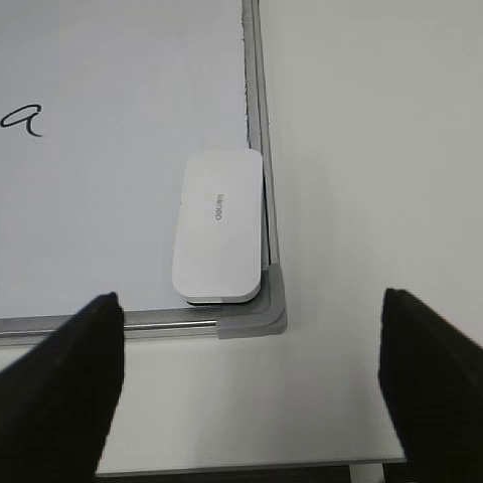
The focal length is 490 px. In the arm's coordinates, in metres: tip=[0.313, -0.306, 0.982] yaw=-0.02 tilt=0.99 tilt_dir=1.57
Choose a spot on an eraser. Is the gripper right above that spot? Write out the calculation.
Eraser: at (220, 224)
Going straight down, the gripper lands at: (256, 451)
Gap right in the picture ≈ -0.023 m
Gap up in the picture ≈ 0.144 m
Picture right, in the arm's axes = (cos(yaw), sin(yaw)) = (cos(-0.02), sin(-0.02)) = (1.000, -0.020)
Picture up, in the arm's axes = (-sin(yaw), cos(yaw)) = (0.020, 1.000)
Move = gap right · picture right + gap up · picture up = -0.023 · (1.000, -0.020) + 0.144 · (0.020, 1.000) = (-0.020, 0.144) m
Goal = tip + move = (0.313, -0.306) + (-0.020, 0.144) = (0.293, -0.162) m
Distance to move = √((-0.020)² + 0.144²) = 0.145 m
Lined up (within 0.02 m)? 0.145 ≥ 0.02, so no
